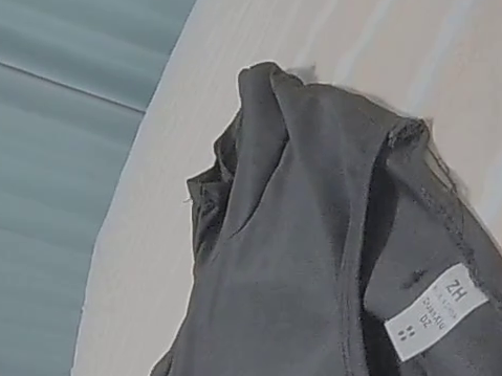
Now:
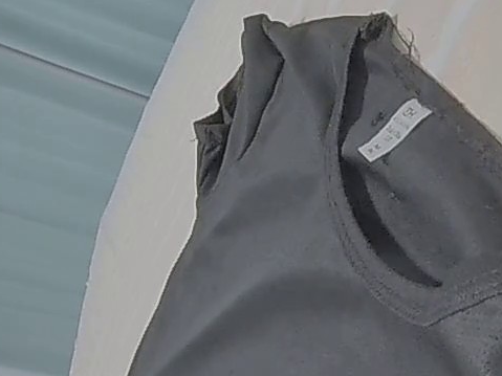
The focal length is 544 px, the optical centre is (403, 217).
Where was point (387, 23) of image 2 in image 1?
[421, 133]
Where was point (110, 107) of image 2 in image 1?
[105, 122]
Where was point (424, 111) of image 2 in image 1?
[468, 305]
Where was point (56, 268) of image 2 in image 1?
[52, 283]
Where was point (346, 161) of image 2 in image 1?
[363, 332]
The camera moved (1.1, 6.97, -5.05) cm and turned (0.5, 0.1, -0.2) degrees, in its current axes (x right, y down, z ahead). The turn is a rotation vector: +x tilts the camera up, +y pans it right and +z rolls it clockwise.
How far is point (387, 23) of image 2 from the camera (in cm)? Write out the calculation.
Match in image 1: (421, 133)
Lens distortion: too large to triangulate
Estimated depth ≈ 26.8 cm
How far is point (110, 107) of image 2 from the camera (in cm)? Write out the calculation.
Match in image 1: (105, 122)
Lens distortion: too large to triangulate
Estimated depth ≈ 171.0 cm
